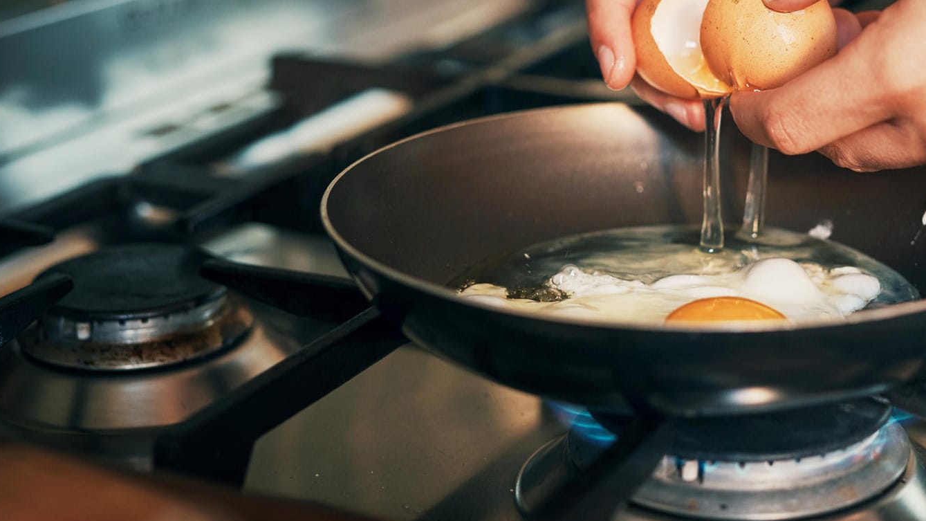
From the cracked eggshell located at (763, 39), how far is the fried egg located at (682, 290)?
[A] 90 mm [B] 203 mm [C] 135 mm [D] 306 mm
A
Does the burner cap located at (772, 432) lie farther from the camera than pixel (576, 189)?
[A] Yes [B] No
B
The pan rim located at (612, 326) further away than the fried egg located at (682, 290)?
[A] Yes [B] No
B
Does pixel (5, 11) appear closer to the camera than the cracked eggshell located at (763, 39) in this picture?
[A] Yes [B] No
B
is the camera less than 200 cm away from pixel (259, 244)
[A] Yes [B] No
A
